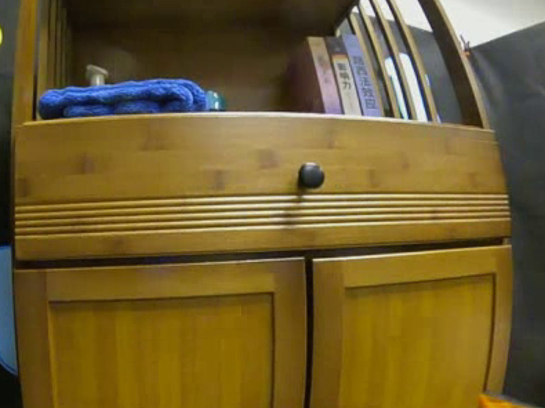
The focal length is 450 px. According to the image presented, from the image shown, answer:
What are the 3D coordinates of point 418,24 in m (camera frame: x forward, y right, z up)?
(1.289, 0.530, 0.651)

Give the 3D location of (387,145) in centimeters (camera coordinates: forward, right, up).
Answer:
(47.4, 12.9, 7.3)

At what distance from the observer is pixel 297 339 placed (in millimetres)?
418

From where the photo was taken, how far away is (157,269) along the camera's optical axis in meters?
0.388

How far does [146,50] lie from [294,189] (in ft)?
1.914

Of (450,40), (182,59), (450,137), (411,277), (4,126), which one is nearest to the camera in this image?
(411,277)

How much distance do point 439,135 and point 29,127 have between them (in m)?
0.450

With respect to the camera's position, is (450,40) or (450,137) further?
(450,40)

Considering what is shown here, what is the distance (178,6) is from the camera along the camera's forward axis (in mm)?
790

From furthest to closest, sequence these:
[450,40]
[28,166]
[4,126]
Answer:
[4,126] > [450,40] > [28,166]

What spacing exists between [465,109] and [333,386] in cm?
42.6

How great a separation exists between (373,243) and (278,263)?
105 millimetres

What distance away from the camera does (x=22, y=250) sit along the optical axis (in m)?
0.351

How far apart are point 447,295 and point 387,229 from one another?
11.9cm

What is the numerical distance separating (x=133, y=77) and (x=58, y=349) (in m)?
0.643

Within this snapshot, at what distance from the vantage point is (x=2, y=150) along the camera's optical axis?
72.6cm

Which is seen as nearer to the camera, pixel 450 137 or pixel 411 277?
pixel 411 277

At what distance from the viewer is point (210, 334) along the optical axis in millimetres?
398

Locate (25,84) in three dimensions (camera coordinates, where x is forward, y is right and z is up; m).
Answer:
(0.410, -0.255, 0.157)

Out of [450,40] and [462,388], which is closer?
[462,388]

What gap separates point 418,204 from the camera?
0.470 m

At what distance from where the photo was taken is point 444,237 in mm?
472

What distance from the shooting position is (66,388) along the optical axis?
34.9cm
